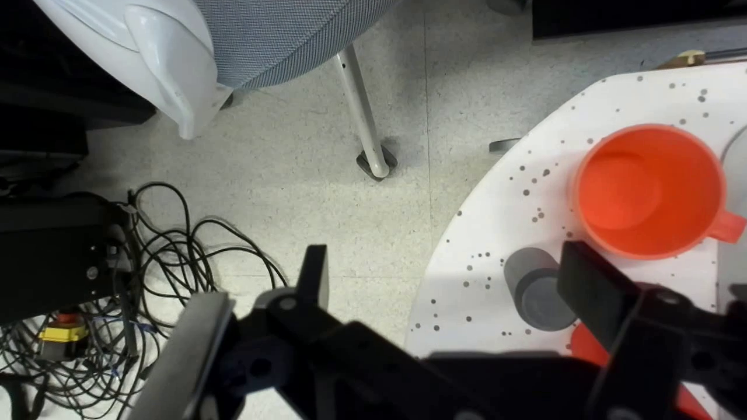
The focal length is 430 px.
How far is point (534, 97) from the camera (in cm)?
73.2
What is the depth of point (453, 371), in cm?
8.8
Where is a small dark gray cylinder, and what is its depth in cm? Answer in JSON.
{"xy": [537, 291], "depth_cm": 17.7}
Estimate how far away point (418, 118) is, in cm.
78.3
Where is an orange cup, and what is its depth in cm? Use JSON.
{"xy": [648, 192], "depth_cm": 20.7}
